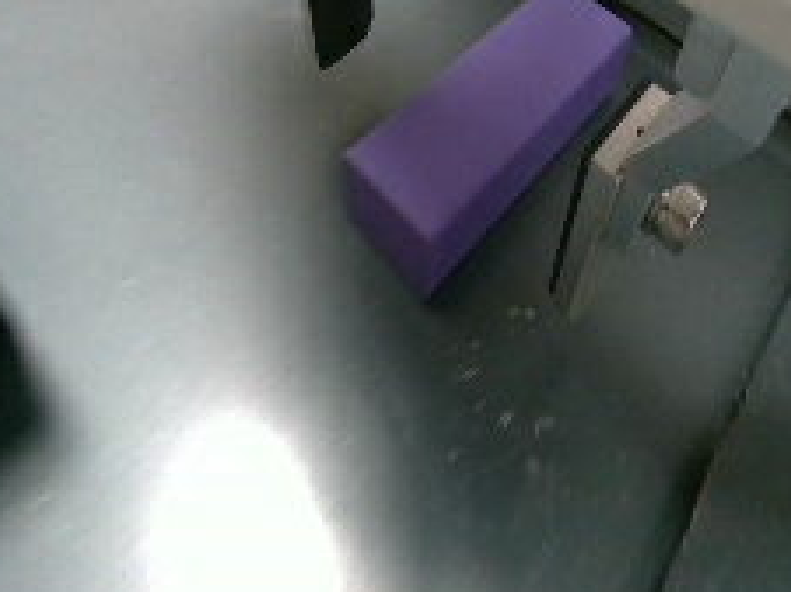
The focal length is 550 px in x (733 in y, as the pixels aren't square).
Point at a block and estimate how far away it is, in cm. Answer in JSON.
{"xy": [432, 180], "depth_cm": 14.2}
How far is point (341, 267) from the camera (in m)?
0.152
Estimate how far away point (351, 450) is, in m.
0.128
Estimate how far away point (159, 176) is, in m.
0.164
